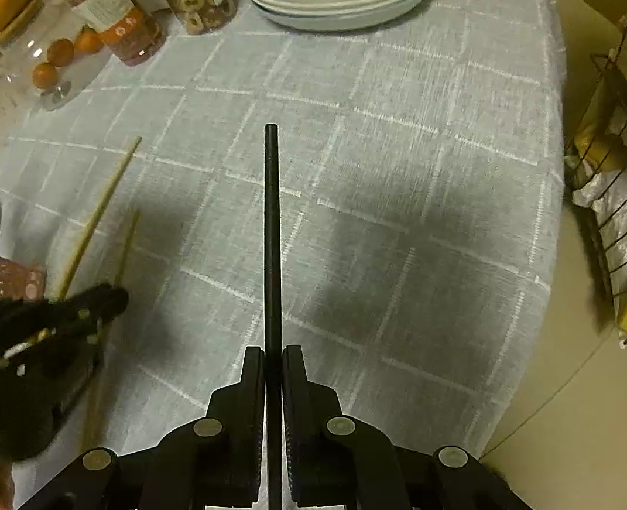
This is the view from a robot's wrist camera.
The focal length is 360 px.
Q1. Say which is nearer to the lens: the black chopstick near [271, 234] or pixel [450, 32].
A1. The black chopstick near [271, 234].

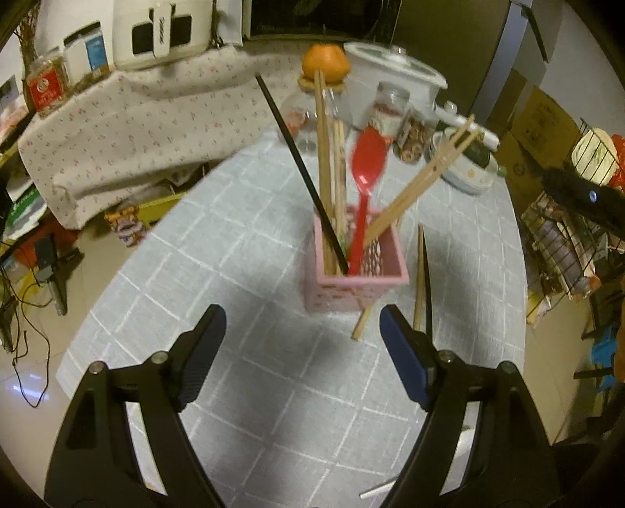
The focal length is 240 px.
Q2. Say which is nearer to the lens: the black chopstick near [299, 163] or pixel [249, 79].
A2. The black chopstick near [299, 163].

